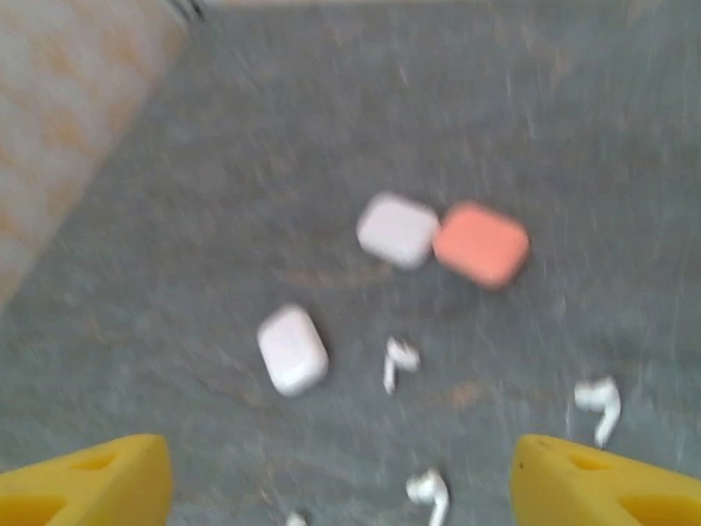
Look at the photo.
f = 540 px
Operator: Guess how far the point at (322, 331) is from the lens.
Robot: Roughly 0.403 m
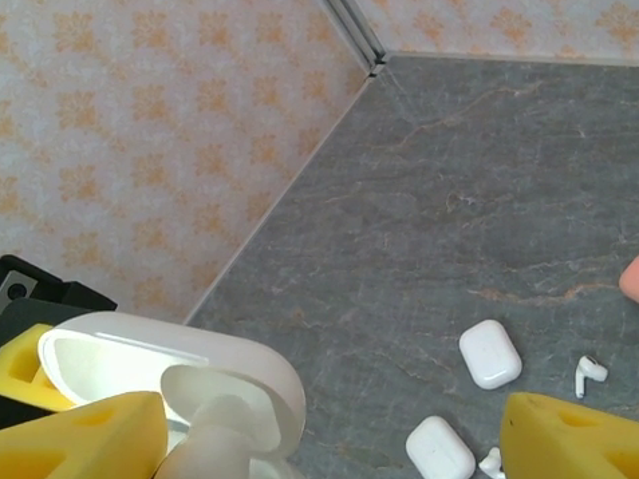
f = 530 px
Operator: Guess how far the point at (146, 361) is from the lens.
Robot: Roughly 0.101 m
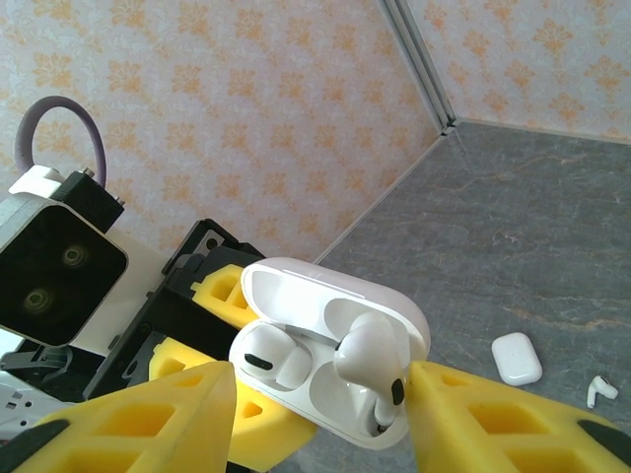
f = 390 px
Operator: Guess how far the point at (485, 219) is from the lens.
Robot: Roughly 0.621 m
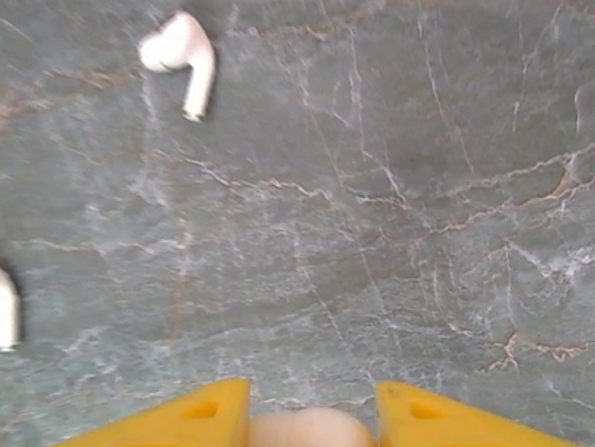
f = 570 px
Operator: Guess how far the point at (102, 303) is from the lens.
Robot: Roughly 0.197 m
